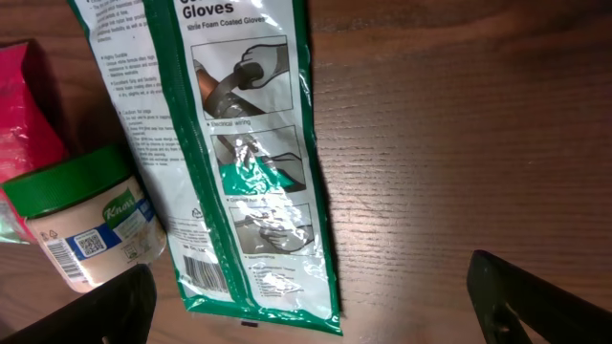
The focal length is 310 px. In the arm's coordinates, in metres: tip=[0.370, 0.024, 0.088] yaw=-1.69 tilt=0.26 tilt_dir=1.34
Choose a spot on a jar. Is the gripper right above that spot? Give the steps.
Jar: pixel (79, 200)
Going straight down, the gripper lands at: (347, 165)
Error right in the image ≈ -0.151 m
Error up in the image ≈ -0.018 m
Image right, in the arm's axes = (cos(yaw), sin(yaw)) = (cos(-1.69), sin(-1.69)) = (-0.119, -0.993)
Image up, in the arm's axes = (-sin(yaw), cos(yaw)) = (0.993, -0.119)
Move = error right · image right + error up · image up = -0.151 · (-0.119, -0.993) + (-0.018) · (0.993, -0.119) = (0.000, 0.152) m
Goal = tip + move = (0.370, 0.024) + (0.000, 0.152) = (0.370, 0.176) m
Distance to move = √(0.000² + 0.152²) = 0.152 m
Lined up (within 0.02 m)? 0.152 ≥ 0.02, so no
